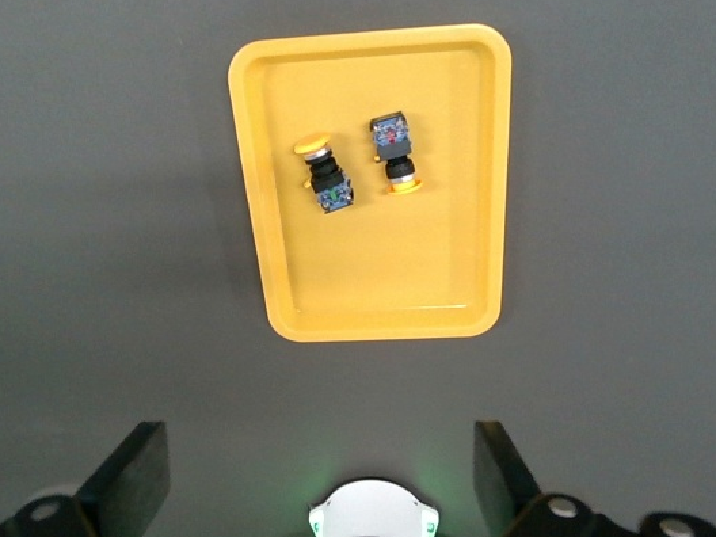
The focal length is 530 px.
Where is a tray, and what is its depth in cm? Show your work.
Location: (383, 282)
Edge pixels: (368, 32), (380, 340)
Apparent span = sqrt((380 - 368)^2 + (340 - 32)^2) = 308 px
Real span: about 33.5 cm
Depth = focal length * real span / apparent span = 530 * 33.5 / 308 = 57.6 cm
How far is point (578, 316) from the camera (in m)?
0.618
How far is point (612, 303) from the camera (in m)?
0.608
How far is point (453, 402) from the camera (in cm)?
68.4
